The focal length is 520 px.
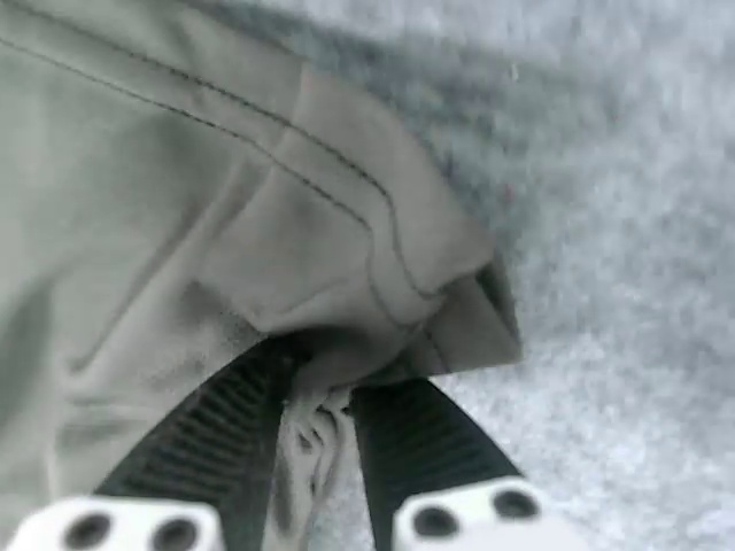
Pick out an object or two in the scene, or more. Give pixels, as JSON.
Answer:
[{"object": "olive shirt", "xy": [229, 207]}]

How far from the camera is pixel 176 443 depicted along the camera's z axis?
0.295 ft

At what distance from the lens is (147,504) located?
0.075 metres

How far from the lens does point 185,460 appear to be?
8.7 cm

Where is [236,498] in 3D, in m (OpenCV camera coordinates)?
(-0.020, 0.037, 0.083)

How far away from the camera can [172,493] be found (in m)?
0.082

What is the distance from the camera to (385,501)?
83mm

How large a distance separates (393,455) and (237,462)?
27 millimetres

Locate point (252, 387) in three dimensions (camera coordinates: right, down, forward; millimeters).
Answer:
(-22, 24, 106)

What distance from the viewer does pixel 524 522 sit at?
7.3 cm

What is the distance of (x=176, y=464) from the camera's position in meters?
0.086

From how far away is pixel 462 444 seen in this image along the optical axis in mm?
92
